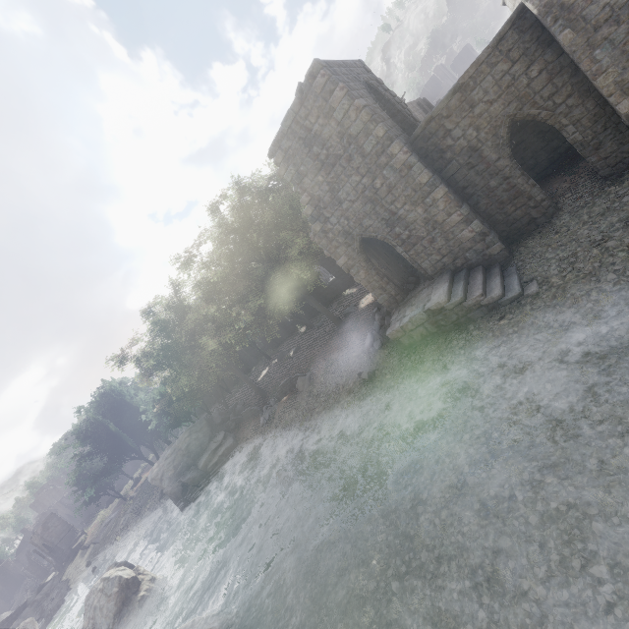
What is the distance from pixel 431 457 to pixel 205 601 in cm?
1380

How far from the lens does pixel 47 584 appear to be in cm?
4288

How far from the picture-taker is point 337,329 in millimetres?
23062

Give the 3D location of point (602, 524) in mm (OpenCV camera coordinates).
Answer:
(5575, 4055, 6078)

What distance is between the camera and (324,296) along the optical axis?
1406 inches

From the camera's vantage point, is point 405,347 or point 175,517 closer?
point 405,347

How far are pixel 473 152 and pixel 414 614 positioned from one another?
14.9 meters

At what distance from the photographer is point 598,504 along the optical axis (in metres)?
6.27

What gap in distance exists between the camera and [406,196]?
1320cm

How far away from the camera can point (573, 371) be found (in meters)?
8.56

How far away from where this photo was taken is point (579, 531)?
247 inches

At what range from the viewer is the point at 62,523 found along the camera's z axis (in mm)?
48375

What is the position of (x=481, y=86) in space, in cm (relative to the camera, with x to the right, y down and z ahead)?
(591, -808, 1116)

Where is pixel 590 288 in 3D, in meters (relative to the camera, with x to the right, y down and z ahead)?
(8.40, -0.79, 9.58)

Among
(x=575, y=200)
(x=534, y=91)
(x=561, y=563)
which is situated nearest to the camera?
(x=561, y=563)

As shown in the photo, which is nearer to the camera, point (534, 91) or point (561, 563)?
point (561, 563)

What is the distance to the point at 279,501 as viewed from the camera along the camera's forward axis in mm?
15875

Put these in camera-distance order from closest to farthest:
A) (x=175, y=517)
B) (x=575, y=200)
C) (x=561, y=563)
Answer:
(x=561, y=563) < (x=575, y=200) < (x=175, y=517)

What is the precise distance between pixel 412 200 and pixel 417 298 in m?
4.49

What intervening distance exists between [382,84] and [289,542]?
21.8m

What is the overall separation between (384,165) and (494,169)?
427 cm

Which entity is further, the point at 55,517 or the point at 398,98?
the point at 55,517

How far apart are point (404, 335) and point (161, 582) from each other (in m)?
20.4
